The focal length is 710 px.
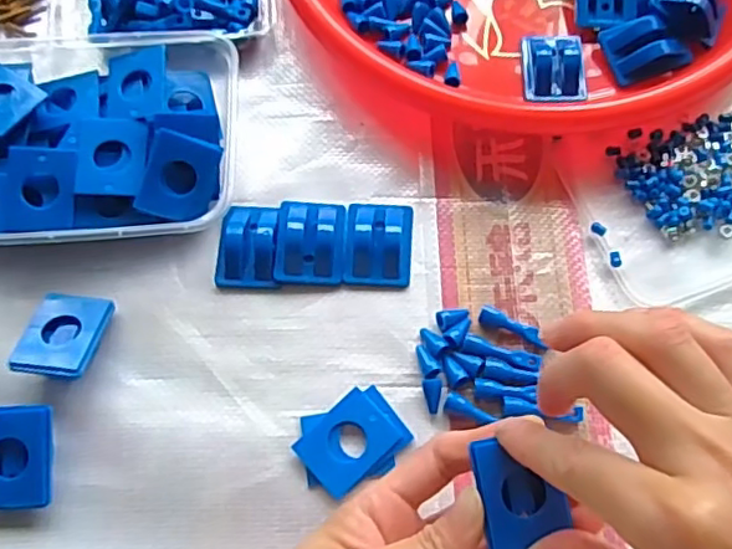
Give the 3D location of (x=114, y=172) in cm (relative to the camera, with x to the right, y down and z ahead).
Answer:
(-12.3, -5.1, 35.6)

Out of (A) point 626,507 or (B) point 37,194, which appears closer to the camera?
(A) point 626,507

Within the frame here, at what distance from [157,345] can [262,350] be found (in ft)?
0.170

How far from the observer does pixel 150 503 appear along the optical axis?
326 mm

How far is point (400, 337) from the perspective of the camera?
1.143 feet

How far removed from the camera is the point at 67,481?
33.3 centimetres

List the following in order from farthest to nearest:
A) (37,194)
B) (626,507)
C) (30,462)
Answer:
1. (37,194)
2. (30,462)
3. (626,507)

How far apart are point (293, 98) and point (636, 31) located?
0.195 metres

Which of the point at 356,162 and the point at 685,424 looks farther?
the point at 356,162

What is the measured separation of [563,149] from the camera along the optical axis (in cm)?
38.1

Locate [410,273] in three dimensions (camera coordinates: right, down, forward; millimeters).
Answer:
(23, -1, 360)

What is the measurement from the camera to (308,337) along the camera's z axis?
351mm

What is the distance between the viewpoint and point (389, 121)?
0.390m

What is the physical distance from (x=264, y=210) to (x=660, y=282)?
205 mm

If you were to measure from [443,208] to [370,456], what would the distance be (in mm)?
132

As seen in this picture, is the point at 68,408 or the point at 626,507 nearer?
the point at 626,507

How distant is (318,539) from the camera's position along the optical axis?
281 mm

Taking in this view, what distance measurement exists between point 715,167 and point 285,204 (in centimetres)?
22.5

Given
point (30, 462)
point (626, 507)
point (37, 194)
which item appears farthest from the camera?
point (37, 194)

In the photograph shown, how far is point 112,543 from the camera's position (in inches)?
12.65

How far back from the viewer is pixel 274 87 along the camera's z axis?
406mm

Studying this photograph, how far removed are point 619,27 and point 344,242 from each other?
0.648 feet

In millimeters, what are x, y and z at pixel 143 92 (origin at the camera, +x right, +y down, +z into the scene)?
(-114, -95, 369)
